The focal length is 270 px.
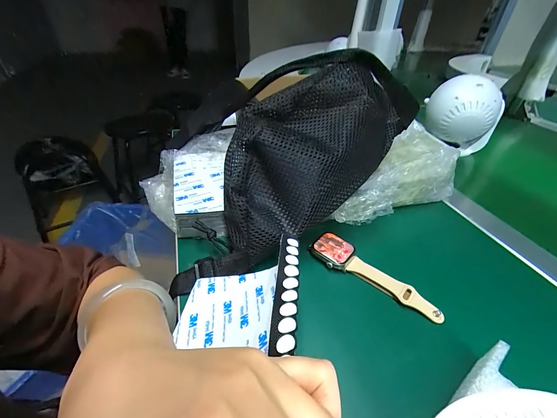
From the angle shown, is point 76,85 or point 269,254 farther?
point 76,85

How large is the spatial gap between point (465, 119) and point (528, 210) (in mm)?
506

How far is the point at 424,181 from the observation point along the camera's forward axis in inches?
13.03

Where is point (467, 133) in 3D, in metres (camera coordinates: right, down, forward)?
(0.327, -0.130, 0.467)

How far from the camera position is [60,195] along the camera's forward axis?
4.485ft

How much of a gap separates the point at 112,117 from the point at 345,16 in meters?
1.115

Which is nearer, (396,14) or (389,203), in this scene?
(389,203)

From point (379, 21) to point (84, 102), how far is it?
1251 mm

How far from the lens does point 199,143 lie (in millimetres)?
363

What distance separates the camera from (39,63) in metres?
1.076

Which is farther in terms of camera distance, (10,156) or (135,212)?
(10,156)

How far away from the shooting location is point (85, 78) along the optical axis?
1.097 meters

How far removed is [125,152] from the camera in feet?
4.345

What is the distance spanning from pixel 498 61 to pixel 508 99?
87.1 cm

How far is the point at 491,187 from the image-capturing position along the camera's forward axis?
0.774 m

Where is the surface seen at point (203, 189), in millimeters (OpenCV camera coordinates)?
(-86, -22, 308)

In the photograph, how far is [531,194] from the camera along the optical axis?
72.3 cm

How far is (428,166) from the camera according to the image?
32.3cm

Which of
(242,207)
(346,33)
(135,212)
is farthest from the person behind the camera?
(135,212)

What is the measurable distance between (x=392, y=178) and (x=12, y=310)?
0.355 metres

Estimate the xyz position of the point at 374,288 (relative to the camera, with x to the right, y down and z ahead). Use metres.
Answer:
(0.090, 0.074, 0.251)

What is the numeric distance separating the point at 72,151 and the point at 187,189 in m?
1.322

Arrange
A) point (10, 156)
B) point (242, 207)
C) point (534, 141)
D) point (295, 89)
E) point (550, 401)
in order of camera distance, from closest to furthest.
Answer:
point (550, 401)
point (242, 207)
point (295, 89)
point (534, 141)
point (10, 156)
